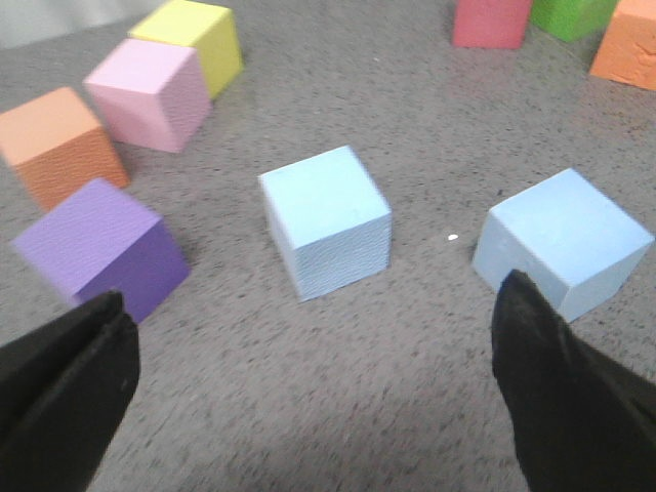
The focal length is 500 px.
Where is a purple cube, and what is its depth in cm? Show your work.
Location: (98, 243)
Endpoints: (60, 205), (158, 303)
Span in the image = sqrt((158 - 60)**2 + (303 - 205)**2) = 139 px
Real span ~ 8.1 cm
Depth = focal length * real span / span in the image = 500 * 8.1 / 139 = 29.1 cm
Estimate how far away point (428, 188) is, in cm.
36.8
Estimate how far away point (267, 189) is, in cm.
29.6
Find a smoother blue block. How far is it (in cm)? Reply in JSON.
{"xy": [559, 231], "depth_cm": 26.4}
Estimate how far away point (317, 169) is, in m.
0.303
